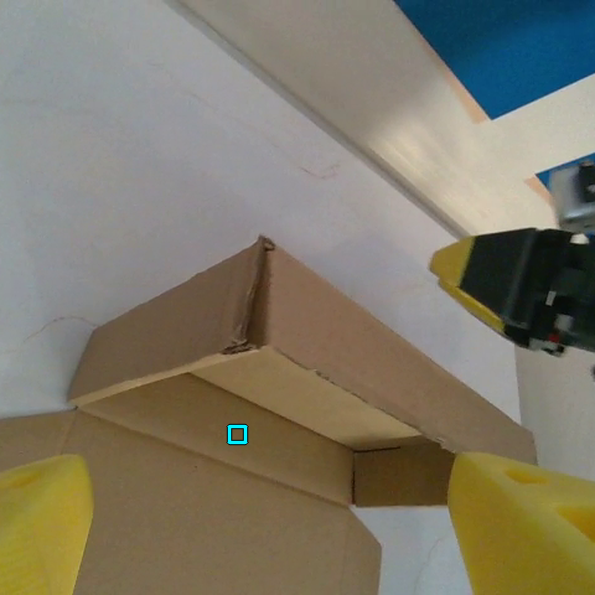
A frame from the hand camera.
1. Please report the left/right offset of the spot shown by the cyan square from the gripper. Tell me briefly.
Probably 2.2 cm left.
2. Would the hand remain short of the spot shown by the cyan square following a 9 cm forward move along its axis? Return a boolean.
true
